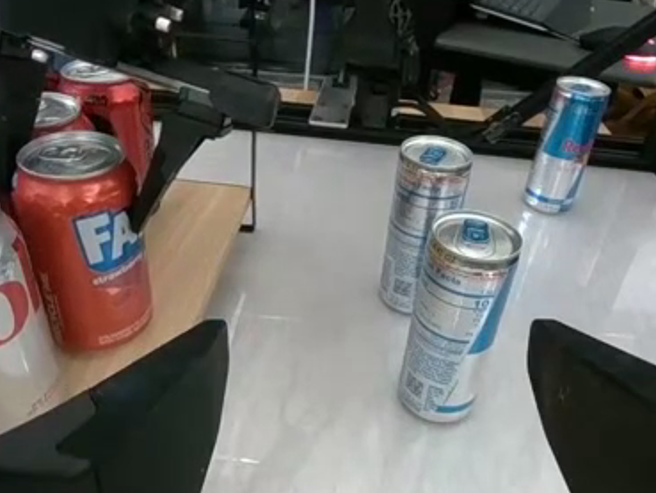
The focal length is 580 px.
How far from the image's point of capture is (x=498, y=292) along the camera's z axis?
318mm

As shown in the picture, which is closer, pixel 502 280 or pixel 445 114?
pixel 502 280

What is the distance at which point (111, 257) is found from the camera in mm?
309

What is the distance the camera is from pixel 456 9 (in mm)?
993

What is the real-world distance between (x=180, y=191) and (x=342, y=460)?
0.280 metres

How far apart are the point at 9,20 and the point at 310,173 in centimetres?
43.2

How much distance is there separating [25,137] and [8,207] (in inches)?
1.60

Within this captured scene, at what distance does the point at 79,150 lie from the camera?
0.302m

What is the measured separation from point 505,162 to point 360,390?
41.9 cm

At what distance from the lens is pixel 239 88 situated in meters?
0.272

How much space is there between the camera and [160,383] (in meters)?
0.078

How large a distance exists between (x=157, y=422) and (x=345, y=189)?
22.14 inches

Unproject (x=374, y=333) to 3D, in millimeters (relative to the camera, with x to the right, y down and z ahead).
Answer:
(35, 67, 447)

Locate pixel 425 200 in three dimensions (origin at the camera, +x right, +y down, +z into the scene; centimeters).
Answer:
(6.9, -3.3, 40.7)

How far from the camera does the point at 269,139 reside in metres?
0.714

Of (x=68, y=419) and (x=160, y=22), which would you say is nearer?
(x=68, y=419)

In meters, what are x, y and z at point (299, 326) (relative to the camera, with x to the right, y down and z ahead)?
(-0.022, 0.062, 0.447)

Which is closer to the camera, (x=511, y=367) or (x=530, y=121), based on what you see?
(x=511, y=367)

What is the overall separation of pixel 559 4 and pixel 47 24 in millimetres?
1105

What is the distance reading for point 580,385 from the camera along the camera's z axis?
0.088 m

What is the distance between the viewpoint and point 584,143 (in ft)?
1.877

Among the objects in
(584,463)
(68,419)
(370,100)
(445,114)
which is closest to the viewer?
(68,419)

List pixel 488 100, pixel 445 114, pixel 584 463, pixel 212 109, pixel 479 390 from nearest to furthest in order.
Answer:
pixel 584 463 → pixel 212 109 → pixel 479 390 → pixel 445 114 → pixel 488 100
